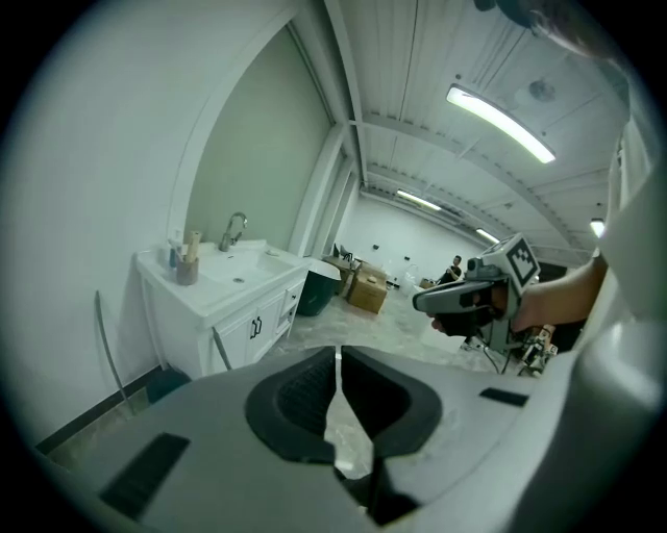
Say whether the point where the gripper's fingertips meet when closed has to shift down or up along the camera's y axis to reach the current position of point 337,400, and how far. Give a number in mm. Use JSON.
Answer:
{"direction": "down", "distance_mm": 970}

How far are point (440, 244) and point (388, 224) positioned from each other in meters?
1.820

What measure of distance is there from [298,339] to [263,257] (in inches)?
36.04

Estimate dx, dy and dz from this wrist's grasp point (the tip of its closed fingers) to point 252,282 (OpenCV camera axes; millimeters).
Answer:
(-563, 48, 843)

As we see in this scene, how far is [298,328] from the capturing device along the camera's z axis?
5.544 ft

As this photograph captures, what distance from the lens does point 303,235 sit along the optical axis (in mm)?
2287

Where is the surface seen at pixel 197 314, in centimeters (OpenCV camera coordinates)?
(-40.3, 13.8, 35.4)

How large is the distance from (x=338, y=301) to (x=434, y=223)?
158.82 inches

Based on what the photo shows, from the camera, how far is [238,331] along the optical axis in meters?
0.623

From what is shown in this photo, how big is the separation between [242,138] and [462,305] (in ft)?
4.537

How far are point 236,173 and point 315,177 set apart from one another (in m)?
1.451

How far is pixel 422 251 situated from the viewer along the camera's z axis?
4.634m

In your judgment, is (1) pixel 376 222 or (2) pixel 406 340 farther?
(1) pixel 376 222

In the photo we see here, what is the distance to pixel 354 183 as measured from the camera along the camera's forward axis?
3857 mm

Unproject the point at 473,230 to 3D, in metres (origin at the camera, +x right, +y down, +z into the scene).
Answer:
(4.361, -1.180, 4.040)

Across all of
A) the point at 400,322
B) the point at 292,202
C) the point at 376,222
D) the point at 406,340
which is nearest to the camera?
the point at 292,202

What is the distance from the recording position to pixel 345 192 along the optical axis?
3.856 meters

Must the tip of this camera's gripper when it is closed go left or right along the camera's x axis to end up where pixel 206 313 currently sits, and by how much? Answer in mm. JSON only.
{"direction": "left", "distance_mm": 391}

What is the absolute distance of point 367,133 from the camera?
2.360 meters

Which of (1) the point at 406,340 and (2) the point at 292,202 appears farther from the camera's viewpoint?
(1) the point at 406,340

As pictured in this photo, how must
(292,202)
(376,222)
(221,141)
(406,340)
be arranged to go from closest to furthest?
(221,141)
(292,202)
(406,340)
(376,222)

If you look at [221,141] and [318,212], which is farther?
[318,212]

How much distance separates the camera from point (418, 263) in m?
4.703

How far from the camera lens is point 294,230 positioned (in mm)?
2262

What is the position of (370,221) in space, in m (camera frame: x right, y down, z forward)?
(1.046, -1.466, 4.810)

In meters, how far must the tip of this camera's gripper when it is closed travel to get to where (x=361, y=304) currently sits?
2.755

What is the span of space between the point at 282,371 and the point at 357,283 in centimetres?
267.9
